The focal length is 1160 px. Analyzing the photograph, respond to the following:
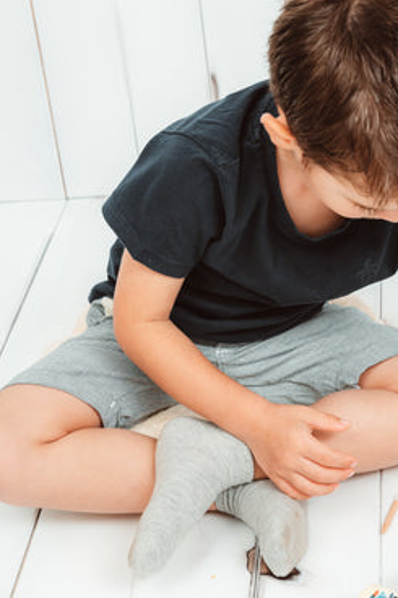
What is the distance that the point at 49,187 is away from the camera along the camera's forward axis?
1.74 meters

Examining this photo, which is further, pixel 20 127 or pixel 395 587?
pixel 20 127

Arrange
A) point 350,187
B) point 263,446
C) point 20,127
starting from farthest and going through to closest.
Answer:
point 20,127 → point 263,446 → point 350,187

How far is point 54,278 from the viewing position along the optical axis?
4.89ft

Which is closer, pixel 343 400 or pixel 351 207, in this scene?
pixel 351 207

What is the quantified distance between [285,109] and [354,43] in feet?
0.26

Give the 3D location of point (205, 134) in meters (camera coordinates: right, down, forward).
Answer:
(0.01, -0.14, 0.97)

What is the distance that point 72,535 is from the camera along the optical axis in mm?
1013

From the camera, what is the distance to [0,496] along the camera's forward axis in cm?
101

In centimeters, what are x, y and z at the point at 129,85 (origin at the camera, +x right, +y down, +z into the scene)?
(-10, -30, 164)

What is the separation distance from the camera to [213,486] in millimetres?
957

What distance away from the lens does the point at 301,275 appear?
101cm

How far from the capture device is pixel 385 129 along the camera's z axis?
762 mm

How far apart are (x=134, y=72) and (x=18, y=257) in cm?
31

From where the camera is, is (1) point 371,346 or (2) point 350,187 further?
(1) point 371,346

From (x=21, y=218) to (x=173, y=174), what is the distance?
78cm

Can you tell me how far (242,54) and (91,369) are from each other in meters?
0.67

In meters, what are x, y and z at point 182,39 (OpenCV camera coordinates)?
(-0.02, -0.36, 1.60)

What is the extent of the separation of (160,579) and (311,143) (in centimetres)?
38

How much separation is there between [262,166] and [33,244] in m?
0.69

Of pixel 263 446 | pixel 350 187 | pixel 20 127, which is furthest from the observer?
pixel 20 127

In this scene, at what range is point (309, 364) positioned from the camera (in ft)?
3.57

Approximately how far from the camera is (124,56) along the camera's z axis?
162 centimetres
